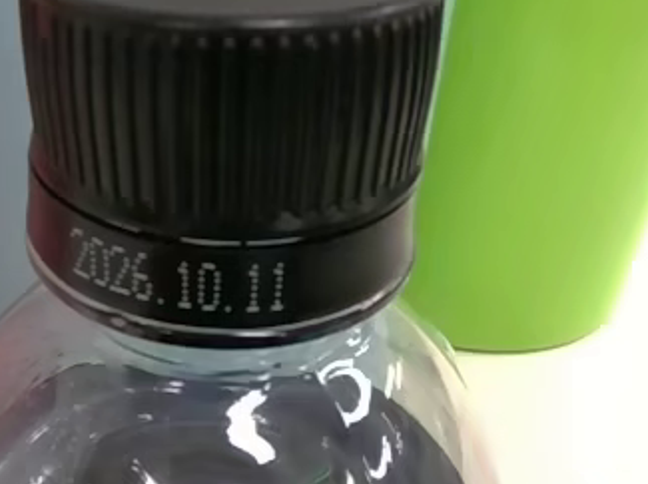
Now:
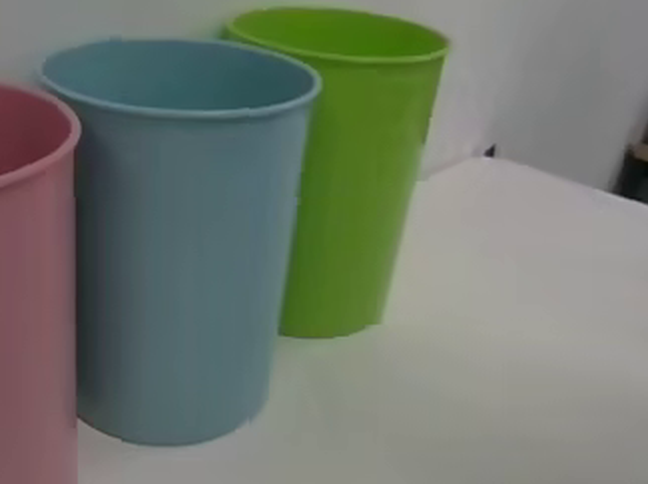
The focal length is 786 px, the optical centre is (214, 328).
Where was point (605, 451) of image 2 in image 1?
out of view
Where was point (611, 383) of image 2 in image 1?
out of view
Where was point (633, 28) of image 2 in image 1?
out of view
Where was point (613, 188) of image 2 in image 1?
out of view
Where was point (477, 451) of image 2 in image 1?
out of view
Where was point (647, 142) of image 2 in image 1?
out of view
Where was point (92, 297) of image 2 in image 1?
out of view
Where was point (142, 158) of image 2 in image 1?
out of view
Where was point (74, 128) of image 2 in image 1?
out of view
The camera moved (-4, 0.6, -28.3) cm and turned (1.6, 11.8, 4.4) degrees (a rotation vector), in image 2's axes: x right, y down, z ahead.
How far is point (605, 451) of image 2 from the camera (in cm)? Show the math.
In image 1: out of view, so can't triangulate
Depth: about 52.3 cm
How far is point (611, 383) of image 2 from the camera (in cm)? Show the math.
In image 1: out of view, so can't triangulate
Depth: about 59.6 cm
